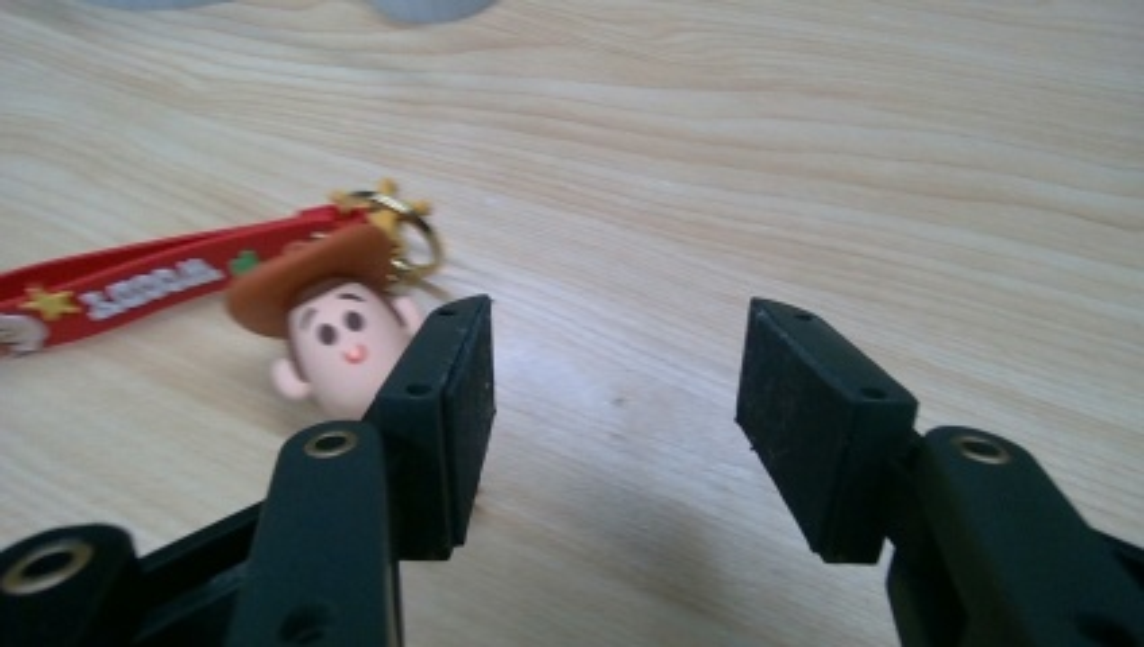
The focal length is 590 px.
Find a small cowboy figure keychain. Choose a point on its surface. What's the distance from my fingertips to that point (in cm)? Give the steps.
Where the fingertips would meet: pixel (617, 357), depth ≈ 11.2 cm
Small cowboy figure keychain: pixel (317, 300), depth ≈ 13.2 cm
Forward = object depth - fingertip depth = 13.2 - 11.2 = 2.0 cm
Right of the fingertips ≈ -6.6 cm
Down from the fingertips ≈ -1.2 cm
Distance = √(forward² + right² + down²) = √(2.0² + (-6.6)² + (-1.2)²) = 7.0 cm
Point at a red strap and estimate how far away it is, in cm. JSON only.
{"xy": [68, 297], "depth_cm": 14.7}
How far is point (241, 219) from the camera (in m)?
0.18
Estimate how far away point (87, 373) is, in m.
0.15
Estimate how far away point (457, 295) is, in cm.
16.3
